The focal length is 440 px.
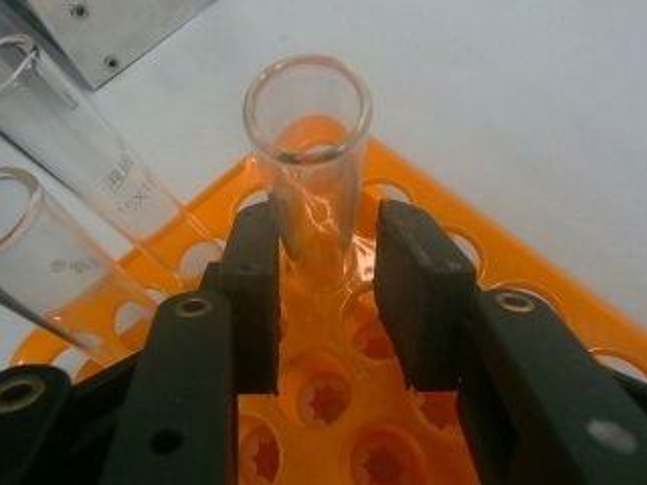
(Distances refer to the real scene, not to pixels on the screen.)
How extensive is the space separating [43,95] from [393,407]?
90mm

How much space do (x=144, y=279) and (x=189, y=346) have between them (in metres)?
0.07

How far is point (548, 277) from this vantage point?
0.11 meters

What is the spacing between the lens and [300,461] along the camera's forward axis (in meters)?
0.10

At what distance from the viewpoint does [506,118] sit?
0.19 metres

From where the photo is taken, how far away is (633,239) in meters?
0.16

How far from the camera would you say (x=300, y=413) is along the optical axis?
102 mm

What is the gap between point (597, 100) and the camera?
18.9 centimetres

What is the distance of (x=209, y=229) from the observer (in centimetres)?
12.4

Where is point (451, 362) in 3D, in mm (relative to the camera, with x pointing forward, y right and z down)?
(78, 22, 21)

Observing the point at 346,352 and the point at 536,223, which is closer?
the point at 346,352

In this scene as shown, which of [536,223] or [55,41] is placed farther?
[55,41]

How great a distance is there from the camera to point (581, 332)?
0.10 meters

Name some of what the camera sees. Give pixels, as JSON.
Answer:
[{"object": "clear glass tube", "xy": [308, 152]}]

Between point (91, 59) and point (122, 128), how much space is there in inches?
1.58

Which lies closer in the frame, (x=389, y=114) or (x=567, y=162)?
(x=567, y=162)

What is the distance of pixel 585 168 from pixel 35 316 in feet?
0.61

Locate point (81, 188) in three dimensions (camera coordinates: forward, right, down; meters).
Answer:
(0.078, -0.044, -0.010)
